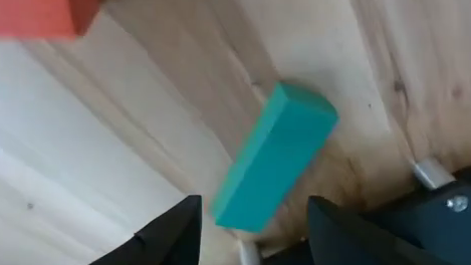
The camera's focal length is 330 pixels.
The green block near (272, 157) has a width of 27 mm.
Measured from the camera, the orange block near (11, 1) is 69 mm away.
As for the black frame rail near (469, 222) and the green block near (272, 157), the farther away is the black frame rail.
